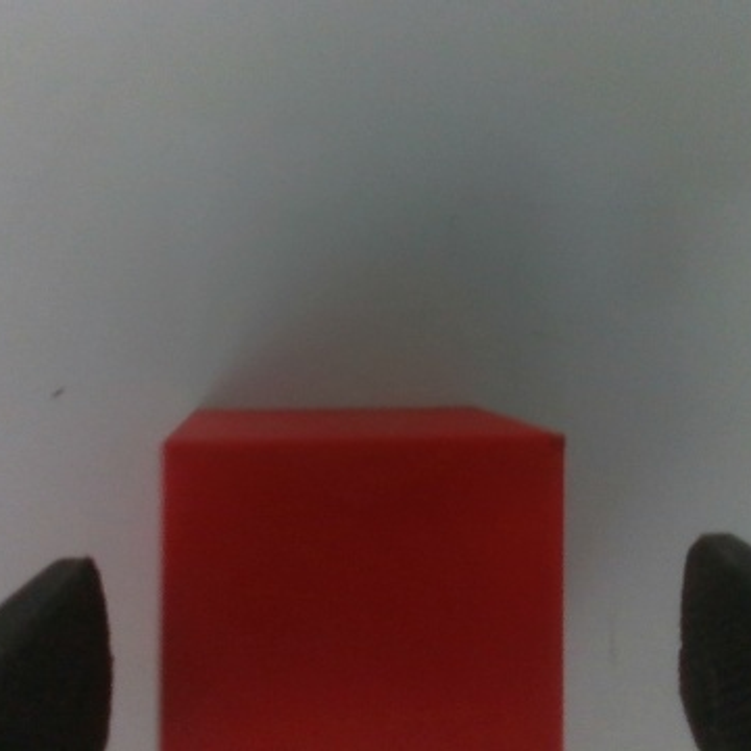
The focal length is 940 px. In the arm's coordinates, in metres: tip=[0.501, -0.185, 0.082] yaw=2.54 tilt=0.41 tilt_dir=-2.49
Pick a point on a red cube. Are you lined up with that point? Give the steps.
Red cube: at (361, 574)
Going straight down, the gripper lands at: (412, 605)
Error right in the picture ≈ -0.006 m
Error up in the picture ≈ 0.004 m
Picture right, in the arm's axes = (cos(yaw), sin(yaw)) = (cos(2.54), sin(2.54)) = (-0.824, 0.566)
Picture up, in the arm's axes = (-sin(yaw), cos(yaw)) = (-0.566, -0.824)
Move = error right × picture right + error up × picture up = -0.006 × (-0.824, 0.566) + 0.004 × (-0.566, -0.824) = (0.003, -0.007) m
New position = tip + move = (0.501, -0.185) + (0.003, -0.007) = (0.504, -0.192) m
Distance to move = √(0.003² + (-0.007)²) = 0.008 m
Lined up (within 0.02 m)? 0.008 < 0.02, so yes
